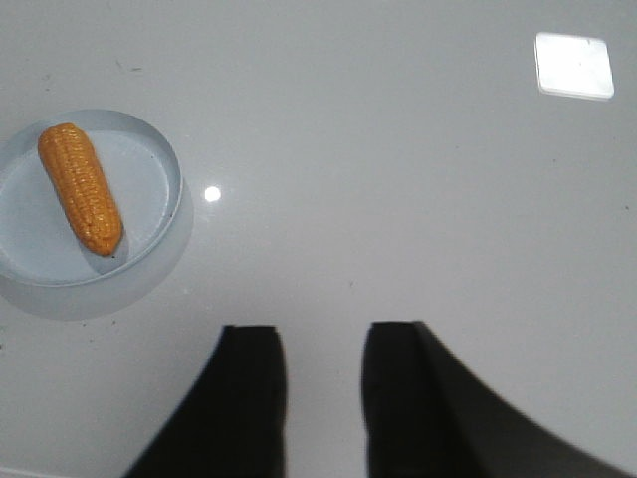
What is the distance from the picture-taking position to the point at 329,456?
14.36 inches

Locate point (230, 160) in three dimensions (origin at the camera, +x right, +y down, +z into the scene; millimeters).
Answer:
(-84, -66, 483)

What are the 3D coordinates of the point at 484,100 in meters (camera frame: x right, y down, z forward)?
(0.182, -0.137, 0.530)

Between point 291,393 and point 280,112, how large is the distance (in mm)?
282

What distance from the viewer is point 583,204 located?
47.3 centimetres

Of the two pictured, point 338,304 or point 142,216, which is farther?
point 142,216

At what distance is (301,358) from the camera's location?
397 mm

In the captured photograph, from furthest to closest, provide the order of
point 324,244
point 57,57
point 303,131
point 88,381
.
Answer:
1. point 57,57
2. point 303,131
3. point 324,244
4. point 88,381

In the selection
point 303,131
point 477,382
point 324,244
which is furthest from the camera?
point 303,131

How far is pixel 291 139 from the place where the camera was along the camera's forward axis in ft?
1.629

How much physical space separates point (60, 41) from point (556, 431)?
618mm

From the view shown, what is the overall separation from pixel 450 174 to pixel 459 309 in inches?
5.42

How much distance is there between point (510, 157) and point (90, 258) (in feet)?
1.342

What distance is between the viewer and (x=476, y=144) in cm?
50.2

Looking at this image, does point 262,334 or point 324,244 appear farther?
point 324,244

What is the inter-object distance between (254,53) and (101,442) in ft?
1.341

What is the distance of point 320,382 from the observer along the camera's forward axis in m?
0.389

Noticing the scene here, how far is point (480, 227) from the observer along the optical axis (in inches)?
18.02

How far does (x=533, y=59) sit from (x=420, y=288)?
0.318m

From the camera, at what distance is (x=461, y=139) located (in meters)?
0.504

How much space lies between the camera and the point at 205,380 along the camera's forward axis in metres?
0.094

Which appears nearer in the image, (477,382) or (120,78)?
(477,382)

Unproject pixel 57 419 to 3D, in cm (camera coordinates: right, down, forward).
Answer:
(-19.3, 14.4, 37.0)
